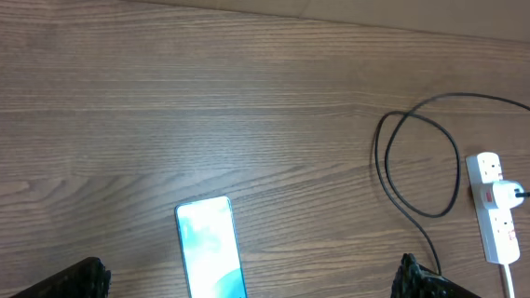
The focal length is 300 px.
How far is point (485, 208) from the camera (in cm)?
55.0
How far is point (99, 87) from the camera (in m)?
0.407
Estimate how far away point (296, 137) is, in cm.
48.5
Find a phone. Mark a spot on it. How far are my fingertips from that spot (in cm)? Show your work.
Where the fingertips would meet: pixel (252, 275), depth ≈ 9.5 cm
Phone: pixel (203, 217), depth ≈ 41.5 cm
Ahead = object depth - fingertip depth = 41.5 - 9.5 = 32.0 cm
Right of the fingertips ≈ -7.0 cm
Down from the fingertips ≈ 3.4 cm
Straight-line distance = sqrt(ahead^2 + right^2 + down^2) = sqrt(32.0^2 + (-7.0)^2 + 3.4^2) = 32.9 cm
